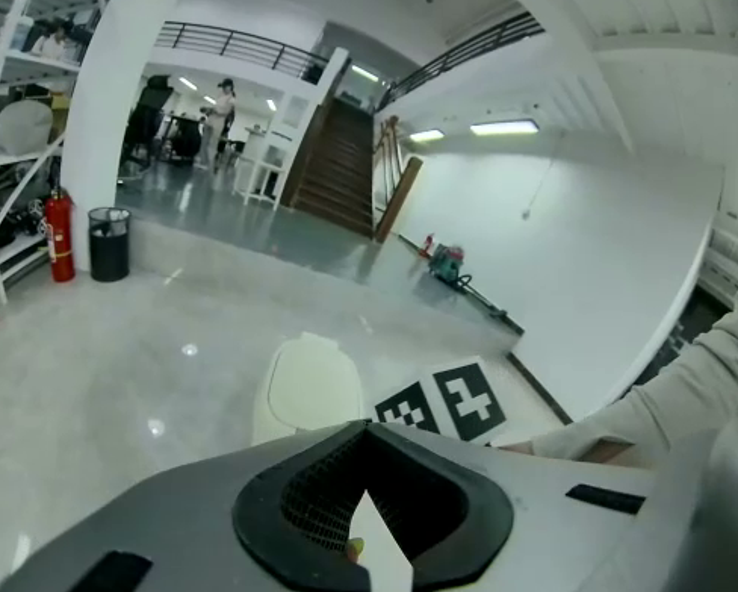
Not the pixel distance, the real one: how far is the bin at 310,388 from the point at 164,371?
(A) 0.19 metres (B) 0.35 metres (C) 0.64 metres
C
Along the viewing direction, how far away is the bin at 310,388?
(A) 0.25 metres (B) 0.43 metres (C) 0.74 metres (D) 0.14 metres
B
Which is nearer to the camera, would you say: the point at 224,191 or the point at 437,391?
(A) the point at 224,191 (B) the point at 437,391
B
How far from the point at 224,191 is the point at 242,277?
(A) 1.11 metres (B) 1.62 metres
B
